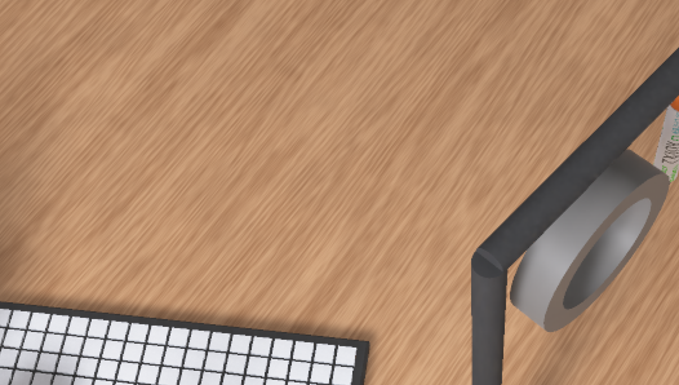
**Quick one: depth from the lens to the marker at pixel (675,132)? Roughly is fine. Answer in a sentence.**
I'd estimate 707 mm.

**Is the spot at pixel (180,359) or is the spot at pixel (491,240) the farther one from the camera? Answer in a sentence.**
The farther one is the spot at pixel (180,359).

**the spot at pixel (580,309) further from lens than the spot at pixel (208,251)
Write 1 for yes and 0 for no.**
0

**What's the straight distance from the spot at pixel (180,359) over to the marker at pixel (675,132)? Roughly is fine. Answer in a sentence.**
That's roughly 501 mm.

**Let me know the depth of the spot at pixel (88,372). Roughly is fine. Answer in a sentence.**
The camera is 1024 mm from the spot at pixel (88,372).

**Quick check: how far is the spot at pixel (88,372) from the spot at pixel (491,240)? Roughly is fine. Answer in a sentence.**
They're about 556 mm apart.

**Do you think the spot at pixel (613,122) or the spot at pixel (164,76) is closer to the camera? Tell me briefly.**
Closer: the spot at pixel (613,122)

